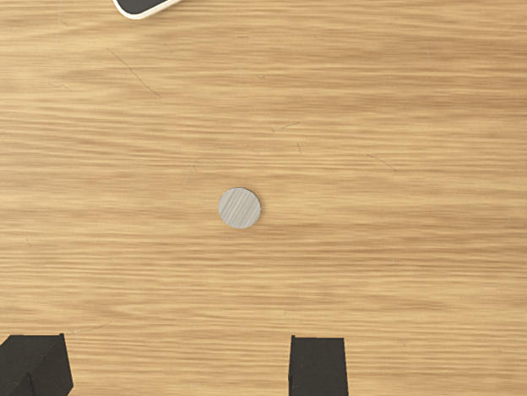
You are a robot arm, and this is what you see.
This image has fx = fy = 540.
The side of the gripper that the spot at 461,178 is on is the right.
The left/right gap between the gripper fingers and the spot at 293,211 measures 2.5 centimeters right.
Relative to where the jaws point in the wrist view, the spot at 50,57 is 7.0 centimeters up.
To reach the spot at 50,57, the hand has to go left.
